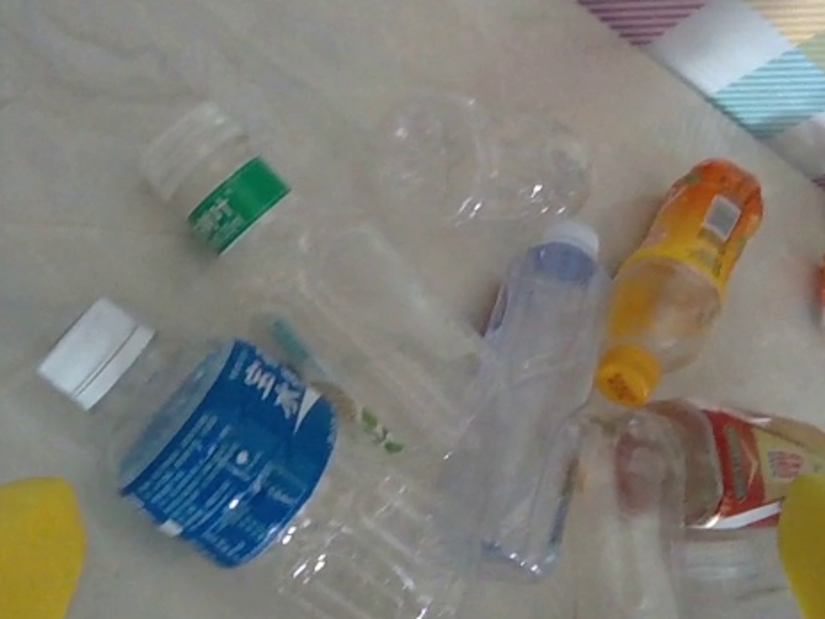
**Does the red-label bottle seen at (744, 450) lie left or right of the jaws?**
Right.

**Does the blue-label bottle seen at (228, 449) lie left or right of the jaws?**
Left.

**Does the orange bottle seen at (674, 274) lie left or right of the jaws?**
Right.

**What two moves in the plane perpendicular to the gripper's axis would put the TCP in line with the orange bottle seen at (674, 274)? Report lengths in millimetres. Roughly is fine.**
Right by 143mm, then down by 115mm.

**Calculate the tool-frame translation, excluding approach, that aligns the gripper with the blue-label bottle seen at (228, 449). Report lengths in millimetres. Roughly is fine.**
Left by 59mm, then down by 73mm.

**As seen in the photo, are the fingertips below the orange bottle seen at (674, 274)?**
Yes.

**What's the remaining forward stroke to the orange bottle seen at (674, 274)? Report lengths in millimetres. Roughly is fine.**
283mm.

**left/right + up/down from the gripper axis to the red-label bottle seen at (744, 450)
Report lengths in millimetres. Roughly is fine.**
Right by 163mm, then down by 175mm.

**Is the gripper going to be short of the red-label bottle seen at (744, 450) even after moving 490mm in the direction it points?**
No.

